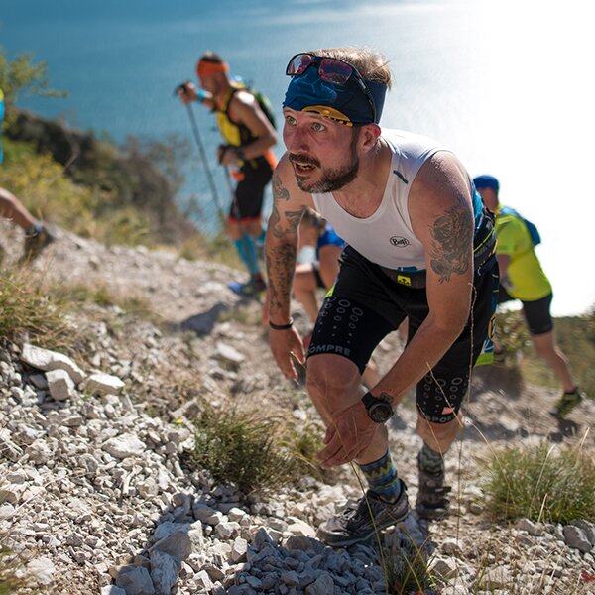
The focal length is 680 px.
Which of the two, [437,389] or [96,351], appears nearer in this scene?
[437,389]

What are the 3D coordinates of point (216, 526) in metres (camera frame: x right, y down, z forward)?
(-0.38, 1.07, 3.17)

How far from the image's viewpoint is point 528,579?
9.71 ft

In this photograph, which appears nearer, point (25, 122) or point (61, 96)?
point (61, 96)

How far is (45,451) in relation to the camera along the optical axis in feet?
10.3

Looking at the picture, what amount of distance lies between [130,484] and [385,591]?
1265mm

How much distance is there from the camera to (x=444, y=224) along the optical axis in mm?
2611

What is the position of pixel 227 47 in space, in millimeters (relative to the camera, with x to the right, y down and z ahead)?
(-1313, -4703, 12758)

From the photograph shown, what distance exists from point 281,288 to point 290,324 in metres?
0.20

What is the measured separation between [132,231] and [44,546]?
278 inches

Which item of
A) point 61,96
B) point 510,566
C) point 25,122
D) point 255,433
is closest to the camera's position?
point 510,566

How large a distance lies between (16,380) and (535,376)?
19.0 feet

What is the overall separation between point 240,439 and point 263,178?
3.80 metres

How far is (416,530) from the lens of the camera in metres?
3.59

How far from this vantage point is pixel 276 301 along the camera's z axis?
3.54 meters

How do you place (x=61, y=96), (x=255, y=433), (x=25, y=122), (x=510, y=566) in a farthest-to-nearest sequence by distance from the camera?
(x=25, y=122), (x=61, y=96), (x=255, y=433), (x=510, y=566)

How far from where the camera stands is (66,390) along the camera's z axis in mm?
3619

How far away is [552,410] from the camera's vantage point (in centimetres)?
640

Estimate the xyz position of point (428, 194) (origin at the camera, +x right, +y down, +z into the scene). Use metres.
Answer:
(0.51, -0.40, 2.64)

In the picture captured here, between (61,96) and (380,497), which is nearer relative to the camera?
(380,497)

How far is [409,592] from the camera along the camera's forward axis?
2902 mm

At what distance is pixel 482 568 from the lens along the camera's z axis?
2.86 m

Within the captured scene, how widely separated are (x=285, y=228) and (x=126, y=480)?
1449 millimetres
